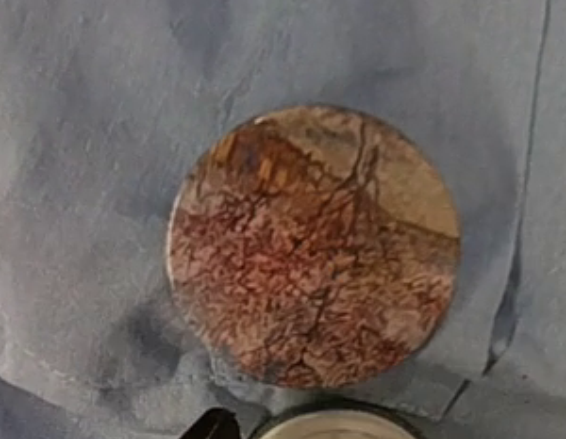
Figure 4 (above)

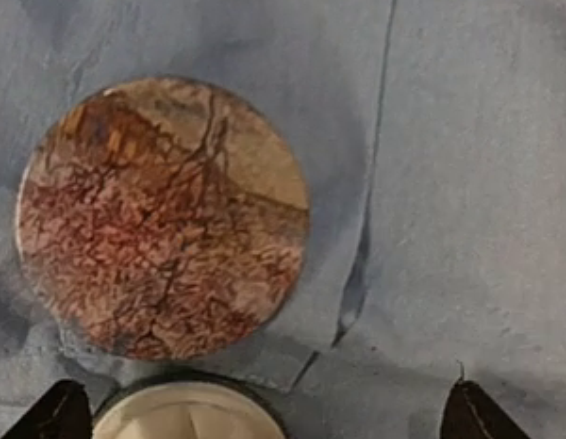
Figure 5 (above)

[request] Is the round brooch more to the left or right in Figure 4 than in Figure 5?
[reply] Right.
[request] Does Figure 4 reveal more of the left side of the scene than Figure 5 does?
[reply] Yes.
